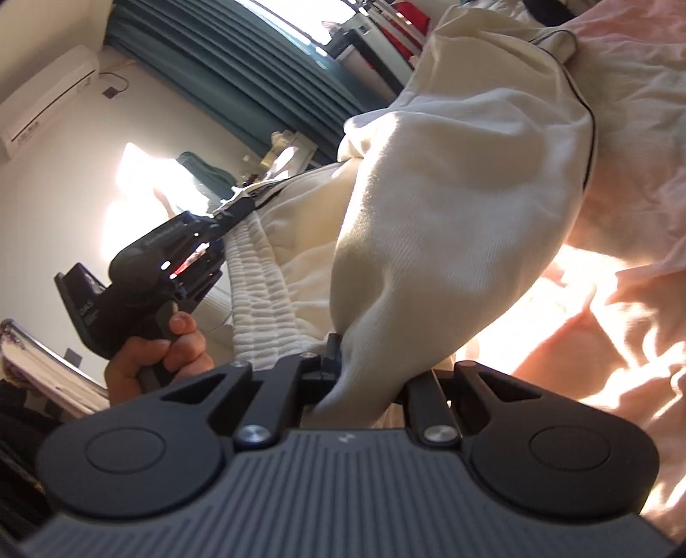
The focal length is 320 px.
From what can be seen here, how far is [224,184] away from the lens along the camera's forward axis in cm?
170.5

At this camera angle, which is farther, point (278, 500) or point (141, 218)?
point (141, 218)

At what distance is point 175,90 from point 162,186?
0.770 m

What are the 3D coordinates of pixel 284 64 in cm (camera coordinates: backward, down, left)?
(-145.5, -109.4, 34.8)

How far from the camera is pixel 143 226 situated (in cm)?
139.0

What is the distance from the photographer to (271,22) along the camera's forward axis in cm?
127.1

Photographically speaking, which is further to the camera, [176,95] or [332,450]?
[176,95]

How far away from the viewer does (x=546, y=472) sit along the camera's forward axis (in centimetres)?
3.9

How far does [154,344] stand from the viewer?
199 mm

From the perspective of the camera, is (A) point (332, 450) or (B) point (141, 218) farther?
(B) point (141, 218)

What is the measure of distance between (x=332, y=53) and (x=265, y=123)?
2.016ft

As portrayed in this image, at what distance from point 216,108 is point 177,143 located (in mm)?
356

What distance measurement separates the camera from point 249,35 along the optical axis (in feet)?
4.344

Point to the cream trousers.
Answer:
[463, 206]

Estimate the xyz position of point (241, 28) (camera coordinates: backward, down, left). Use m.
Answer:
(-1.291, -1.281, 0.579)

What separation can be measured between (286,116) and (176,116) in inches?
28.78

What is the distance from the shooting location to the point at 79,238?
1144 mm

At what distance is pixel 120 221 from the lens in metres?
1.315
